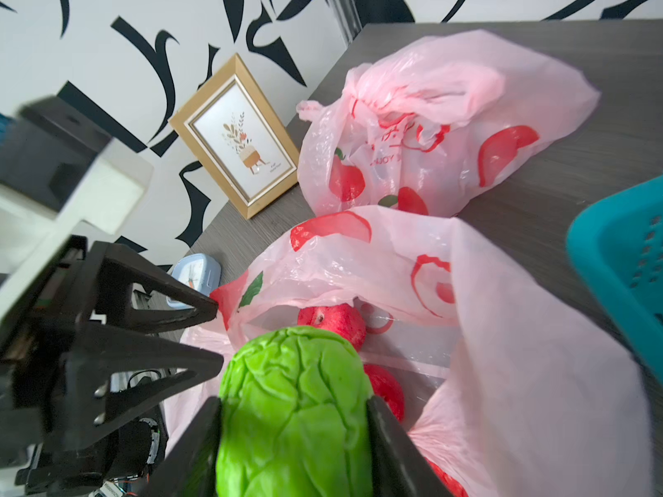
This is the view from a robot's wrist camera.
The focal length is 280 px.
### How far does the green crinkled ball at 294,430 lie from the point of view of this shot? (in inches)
About 2.7 inches.

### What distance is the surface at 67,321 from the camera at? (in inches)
4.6 inches.

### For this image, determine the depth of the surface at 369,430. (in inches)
The surface at 369,430 sits about 3.3 inches away.

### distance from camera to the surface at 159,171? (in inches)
19.8 inches, roughly.

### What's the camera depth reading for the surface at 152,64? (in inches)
About 16.7 inches from the camera.

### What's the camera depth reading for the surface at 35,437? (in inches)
It's about 4.3 inches away.

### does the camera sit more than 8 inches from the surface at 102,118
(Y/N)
Y.

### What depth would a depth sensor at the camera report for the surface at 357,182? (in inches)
11.3 inches or so.

